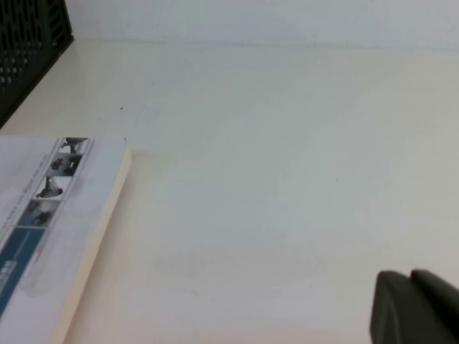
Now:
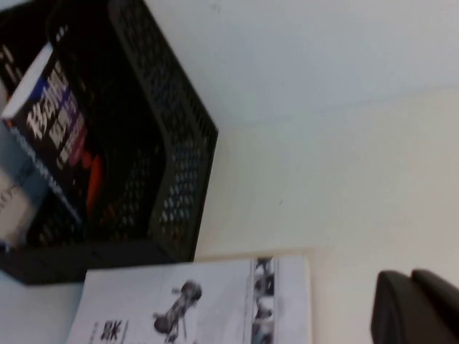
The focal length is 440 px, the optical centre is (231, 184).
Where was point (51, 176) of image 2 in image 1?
out of view
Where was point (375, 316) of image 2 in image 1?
on the gripper
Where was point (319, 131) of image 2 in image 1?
[185, 59]
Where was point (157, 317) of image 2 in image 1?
out of view
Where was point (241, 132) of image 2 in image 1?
[100, 44]
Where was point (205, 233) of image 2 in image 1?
[13, 116]
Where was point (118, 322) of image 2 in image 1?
out of view
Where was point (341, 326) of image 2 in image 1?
[146, 216]
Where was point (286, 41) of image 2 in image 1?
out of view
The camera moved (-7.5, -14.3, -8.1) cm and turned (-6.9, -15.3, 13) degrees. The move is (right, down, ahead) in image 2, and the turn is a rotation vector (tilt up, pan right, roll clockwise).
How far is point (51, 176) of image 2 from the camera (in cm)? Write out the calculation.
In image 1: out of view, so can't triangulate
Estimated depth ≈ 47.5 cm
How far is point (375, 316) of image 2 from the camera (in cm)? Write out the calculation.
In image 1: it moves with the camera, so can't triangulate
Estimated depth ≈ 11.7 cm
